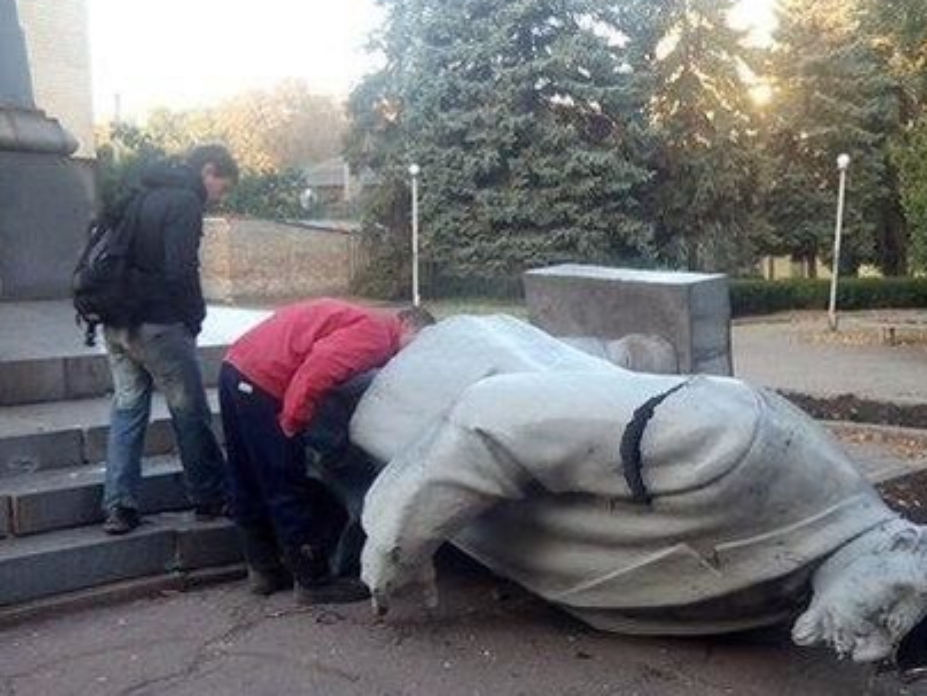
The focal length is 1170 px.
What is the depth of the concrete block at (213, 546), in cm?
484.0
